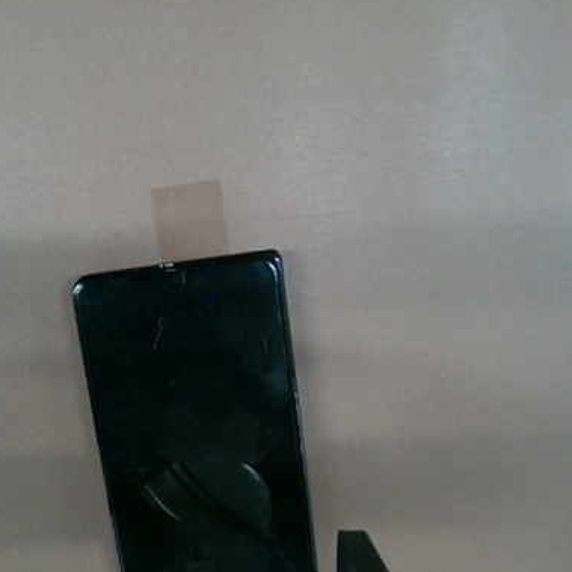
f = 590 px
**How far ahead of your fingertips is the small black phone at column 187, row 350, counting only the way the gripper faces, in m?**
0.032

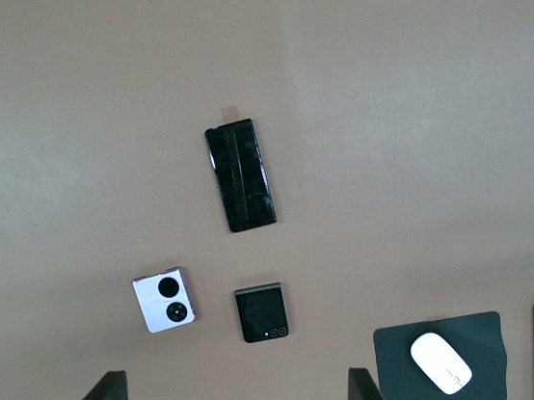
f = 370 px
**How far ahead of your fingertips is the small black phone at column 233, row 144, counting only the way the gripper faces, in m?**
0.392

